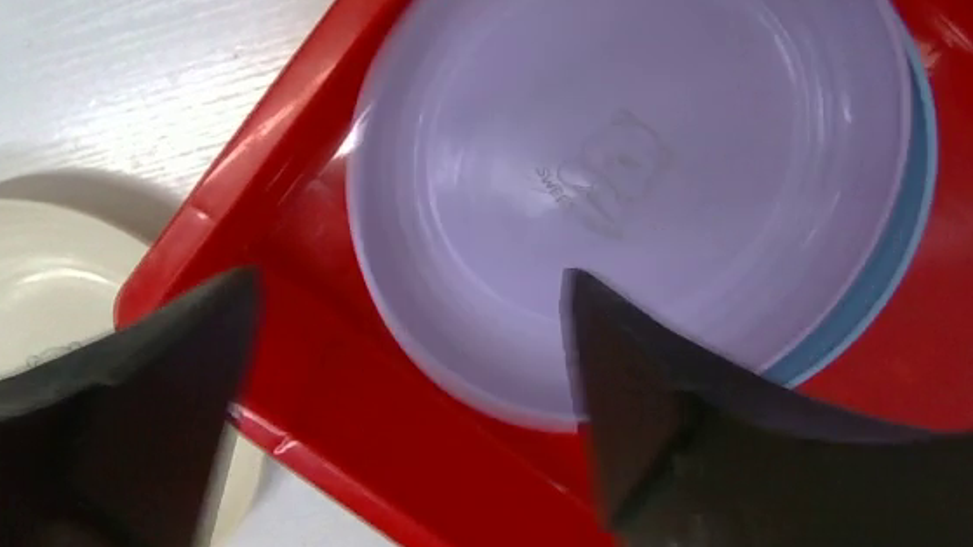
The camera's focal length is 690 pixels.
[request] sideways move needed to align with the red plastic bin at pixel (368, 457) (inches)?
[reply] 0.7 left
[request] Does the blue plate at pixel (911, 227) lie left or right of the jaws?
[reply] right
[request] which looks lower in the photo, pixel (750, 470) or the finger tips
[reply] Pixel (750, 470).
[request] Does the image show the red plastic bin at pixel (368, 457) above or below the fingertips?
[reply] Below.
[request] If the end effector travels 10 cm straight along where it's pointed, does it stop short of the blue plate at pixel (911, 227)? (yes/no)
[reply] No.
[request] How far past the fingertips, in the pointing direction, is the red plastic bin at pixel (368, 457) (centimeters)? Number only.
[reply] 0.6
